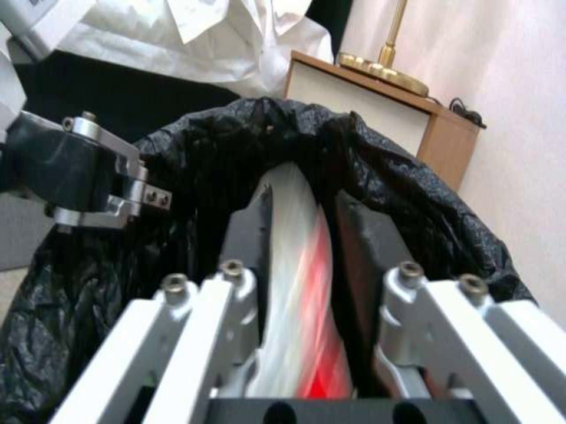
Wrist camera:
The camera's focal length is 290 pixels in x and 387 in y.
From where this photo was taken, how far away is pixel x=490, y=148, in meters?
Estimated at 0.73 m.
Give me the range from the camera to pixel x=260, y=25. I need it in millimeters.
Around 606 mm.
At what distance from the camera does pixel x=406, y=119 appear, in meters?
I'd say 0.54 m.
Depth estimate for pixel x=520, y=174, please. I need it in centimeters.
Somewhere near 69 cm.
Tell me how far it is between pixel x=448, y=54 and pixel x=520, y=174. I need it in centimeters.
About 31 cm, straight-line.
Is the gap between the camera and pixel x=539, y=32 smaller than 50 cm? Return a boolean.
False
